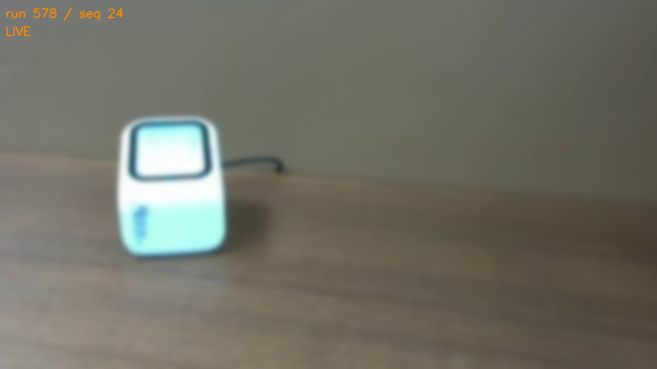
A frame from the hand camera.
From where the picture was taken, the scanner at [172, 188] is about 44.9cm away.
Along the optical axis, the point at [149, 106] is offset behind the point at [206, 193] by 17.2cm.
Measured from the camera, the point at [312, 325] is 38.5cm away.
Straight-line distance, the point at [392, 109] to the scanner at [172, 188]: 26.9cm.
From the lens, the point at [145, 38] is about 59.6cm away.
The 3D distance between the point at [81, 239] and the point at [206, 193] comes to 13.3cm.
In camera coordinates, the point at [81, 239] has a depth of 47.7cm.
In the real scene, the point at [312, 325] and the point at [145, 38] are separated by 39.0cm, point to point.
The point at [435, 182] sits 63.3cm from the camera.
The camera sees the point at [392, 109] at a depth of 60.3cm.
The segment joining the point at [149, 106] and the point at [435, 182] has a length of 34.8cm.
